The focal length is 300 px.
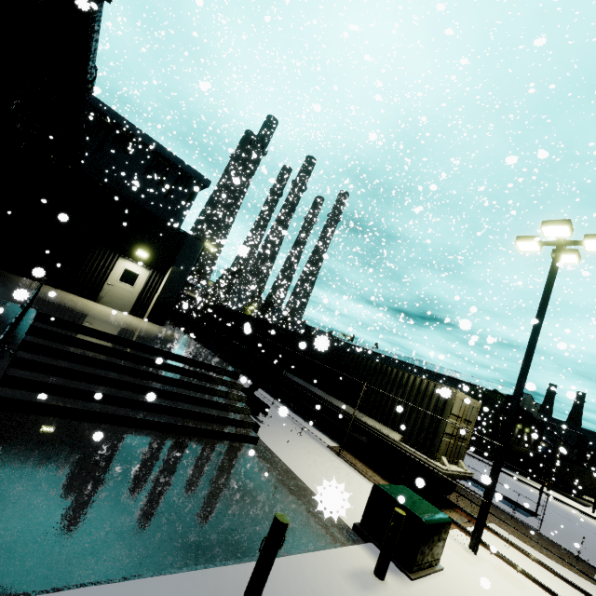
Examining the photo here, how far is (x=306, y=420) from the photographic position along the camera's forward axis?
15297 mm

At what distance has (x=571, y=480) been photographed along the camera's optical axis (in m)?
35.2

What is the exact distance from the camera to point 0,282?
9.24 meters

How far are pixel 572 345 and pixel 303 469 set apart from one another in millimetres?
12977

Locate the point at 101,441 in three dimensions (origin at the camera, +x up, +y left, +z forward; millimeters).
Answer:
(-2897, 3966, 6000)

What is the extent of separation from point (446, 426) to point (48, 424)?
11.5m

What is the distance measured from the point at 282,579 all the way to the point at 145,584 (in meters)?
1.99

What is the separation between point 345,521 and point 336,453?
16.9ft

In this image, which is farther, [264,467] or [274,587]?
[264,467]

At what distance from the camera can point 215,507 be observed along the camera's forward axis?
216 inches

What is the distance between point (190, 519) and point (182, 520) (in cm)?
15

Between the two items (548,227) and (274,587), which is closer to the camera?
(274,587)

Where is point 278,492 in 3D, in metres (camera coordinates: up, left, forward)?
(-4.59, 0.45, 7.04)

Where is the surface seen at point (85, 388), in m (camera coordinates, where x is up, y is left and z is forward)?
(-2.11, 4.94, 6.91)

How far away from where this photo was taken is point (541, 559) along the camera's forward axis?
9.95m

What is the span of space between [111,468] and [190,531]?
188cm

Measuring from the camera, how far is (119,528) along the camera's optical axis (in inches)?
164

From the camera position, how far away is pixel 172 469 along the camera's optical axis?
20.0 feet

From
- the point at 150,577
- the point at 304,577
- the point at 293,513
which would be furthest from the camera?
the point at 293,513

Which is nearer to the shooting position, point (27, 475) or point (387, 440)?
point (27, 475)

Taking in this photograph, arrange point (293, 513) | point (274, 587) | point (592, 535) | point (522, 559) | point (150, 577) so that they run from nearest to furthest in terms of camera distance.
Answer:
point (150, 577) < point (274, 587) < point (293, 513) < point (522, 559) < point (592, 535)

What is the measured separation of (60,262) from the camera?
13.1m

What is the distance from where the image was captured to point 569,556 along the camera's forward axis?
37.5 ft
